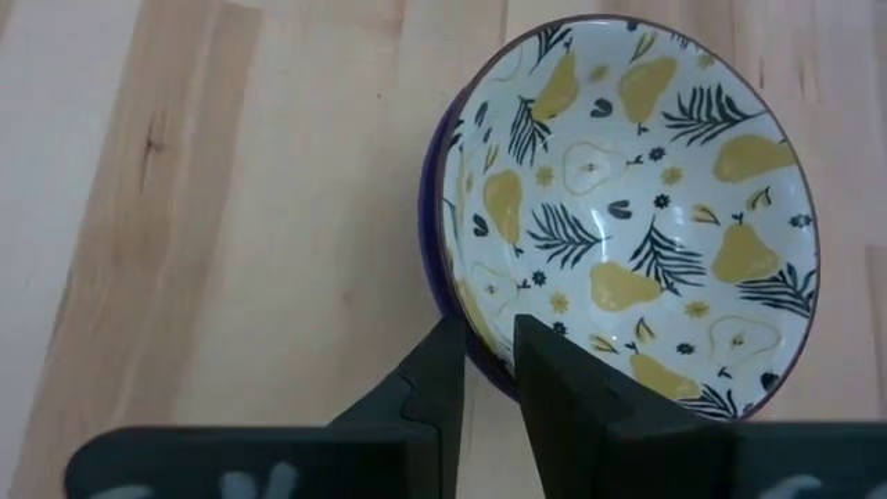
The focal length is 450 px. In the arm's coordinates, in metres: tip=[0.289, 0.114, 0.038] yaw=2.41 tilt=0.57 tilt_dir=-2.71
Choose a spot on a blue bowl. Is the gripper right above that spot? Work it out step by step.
Blue bowl: at (488, 362)
Spot straight below the gripper: (488, 328)
Error right in the picture: about -0.001 m
Error up in the picture: about -0.008 m
Picture right, in the arm's axes = (cos(yaw), sin(yaw)) = (cos(2.41), sin(2.41)) = (-0.744, 0.668)
Picture up, in the arm's axes = (-sin(yaw), cos(yaw)) = (-0.668, -0.744)
Move = error right * picture right + error up * picture up = -0.001 * (-0.744, 0.668) + (-0.008) * (-0.668, -0.744) = (0.006, 0.005) m
Goal = tip + move = (0.289, 0.114) + (0.006, 0.005) = (0.295, 0.119) m
Distance to move = sqrt(0.006^2 + 0.005^2) = 0.008 m
Lined up (within 0.02 m)? 0.008 < 0.02, so yes
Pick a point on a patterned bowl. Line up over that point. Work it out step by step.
Patterned bowl: at (627, 221)
Spot straight below the gripper: (488, 328)
Error right in the picture: about 0.057 m
Error up in the picture: about 0.035 m
Picture right, in the arm's axes = (cos(yaw), sin(yaw)) = (cos(2.41), sin(2.41)) = (-0.744, 0.668)
Picture up, in the arm's axes = (-sin(yaw), cos(yaw)) = (-0.668, -0.744)
Move = error right * picture right + error up * picture up = 0.057 * (-0.744, 0.668) + 0.035 * (-0.668, -0.744) = (-0.066, 0.012) m
Goal = tip + move = (0.289, 0.114) + (-0.066, 0.012) = (0.223, 0.126) m
Distance to move = sqrt((-0.066)^2 + 0.012^2) = 0.067 m
Lined up before the move (within 0.02 m)? 0.067 >= 0.02, so no
